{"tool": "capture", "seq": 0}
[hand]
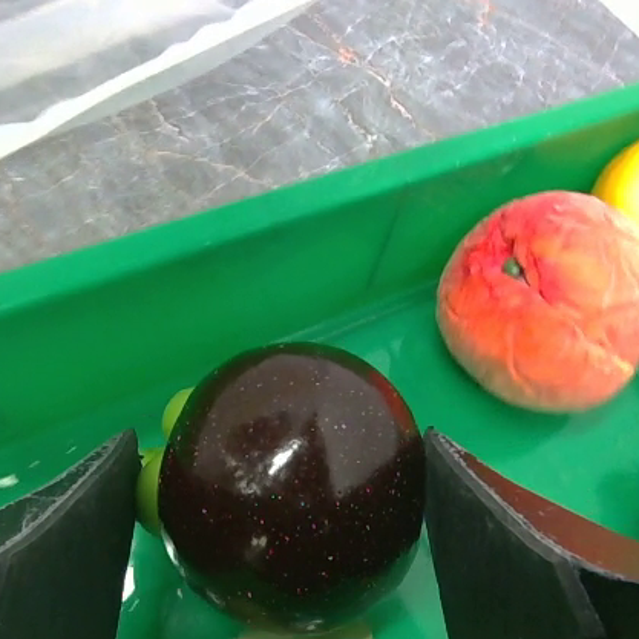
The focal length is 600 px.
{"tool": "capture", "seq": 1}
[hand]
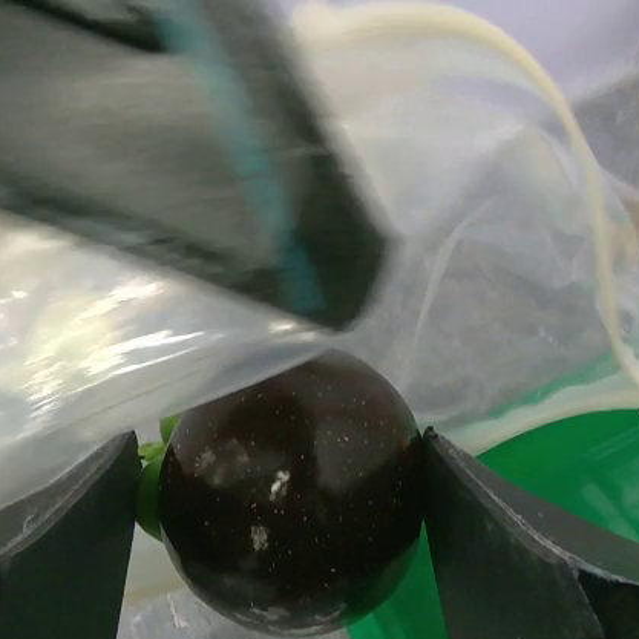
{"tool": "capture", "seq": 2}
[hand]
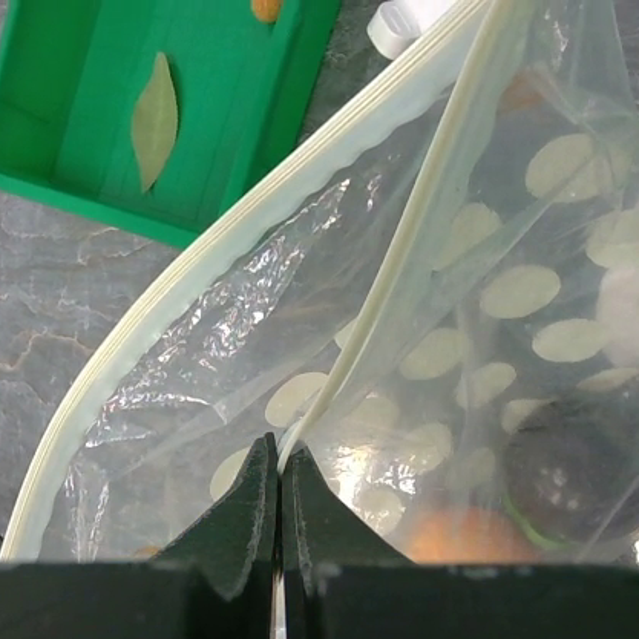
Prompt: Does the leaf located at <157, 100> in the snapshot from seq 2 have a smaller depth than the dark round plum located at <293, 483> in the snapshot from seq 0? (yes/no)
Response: No.

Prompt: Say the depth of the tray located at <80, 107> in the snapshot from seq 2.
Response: Approximately 0.476 m.

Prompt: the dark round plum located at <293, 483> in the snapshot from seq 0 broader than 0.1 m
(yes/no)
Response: No.

